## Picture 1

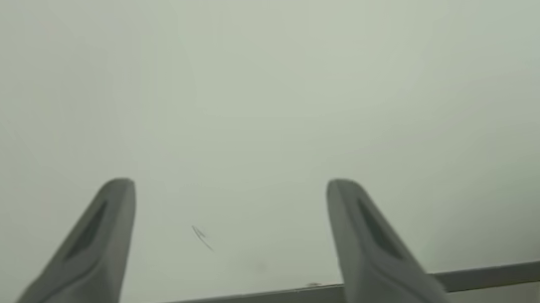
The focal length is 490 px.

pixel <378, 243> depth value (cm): 8.6
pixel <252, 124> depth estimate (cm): 70.9
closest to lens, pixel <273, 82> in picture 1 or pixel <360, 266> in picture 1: pixel <360, 266> in picture 1
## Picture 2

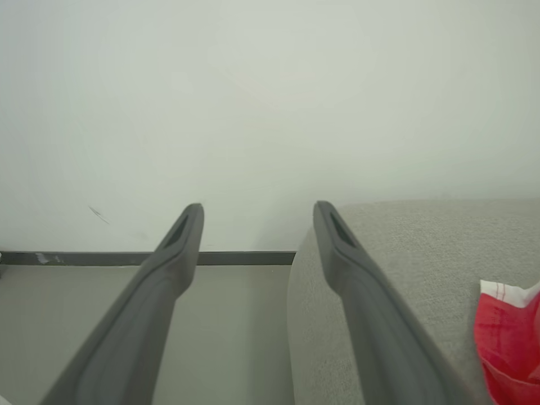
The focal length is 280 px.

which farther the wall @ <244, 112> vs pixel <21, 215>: pixel <21, 215>
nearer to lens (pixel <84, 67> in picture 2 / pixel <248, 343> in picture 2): pixel <84, 67> in picture 2
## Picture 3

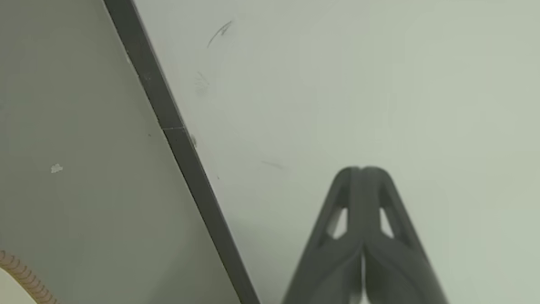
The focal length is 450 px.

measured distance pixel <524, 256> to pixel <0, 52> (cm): 89.6
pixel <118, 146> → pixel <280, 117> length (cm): 25.5
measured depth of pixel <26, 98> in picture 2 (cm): 49.2
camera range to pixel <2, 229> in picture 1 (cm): 69.4
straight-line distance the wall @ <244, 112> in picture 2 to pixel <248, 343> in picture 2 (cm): 46.4
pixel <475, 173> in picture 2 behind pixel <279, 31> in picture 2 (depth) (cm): 17.5
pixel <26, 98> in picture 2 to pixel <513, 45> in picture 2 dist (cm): 89.5
